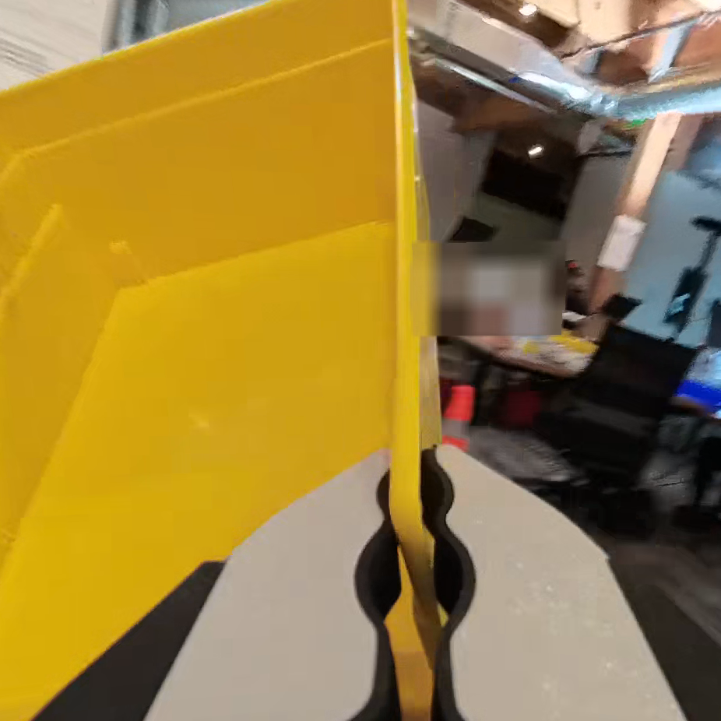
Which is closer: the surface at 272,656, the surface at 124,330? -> The surface at 272,656.
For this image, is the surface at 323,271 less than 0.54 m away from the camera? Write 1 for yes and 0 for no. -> 1
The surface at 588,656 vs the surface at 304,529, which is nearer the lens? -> The surface at 588,656.
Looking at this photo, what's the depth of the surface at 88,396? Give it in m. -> About 0.327 m.
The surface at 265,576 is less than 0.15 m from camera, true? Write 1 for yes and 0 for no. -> 1
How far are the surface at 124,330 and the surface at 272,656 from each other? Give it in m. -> About 0.311 m.
